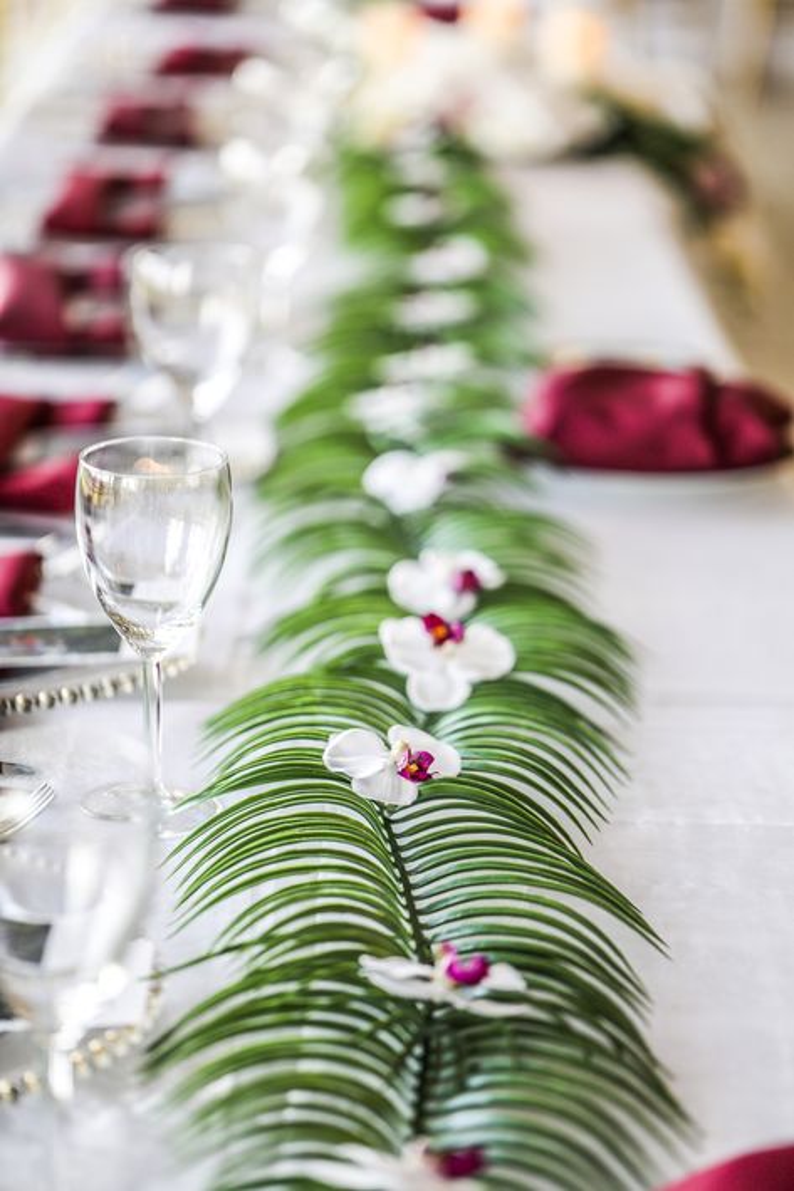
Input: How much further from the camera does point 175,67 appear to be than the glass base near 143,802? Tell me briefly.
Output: Roughly 2.05m farther from the camera.
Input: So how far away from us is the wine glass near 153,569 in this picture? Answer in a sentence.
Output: It's roughly 1.30m from the lens.
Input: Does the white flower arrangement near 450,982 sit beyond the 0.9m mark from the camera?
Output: yes
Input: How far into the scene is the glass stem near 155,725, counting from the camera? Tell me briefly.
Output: Roughly 1.34m from the viewpoint.
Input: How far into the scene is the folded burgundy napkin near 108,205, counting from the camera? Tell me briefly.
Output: Depth: 2.54m.
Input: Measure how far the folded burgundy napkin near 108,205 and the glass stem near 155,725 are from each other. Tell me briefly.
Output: Roughly 1.28m in a straight line.
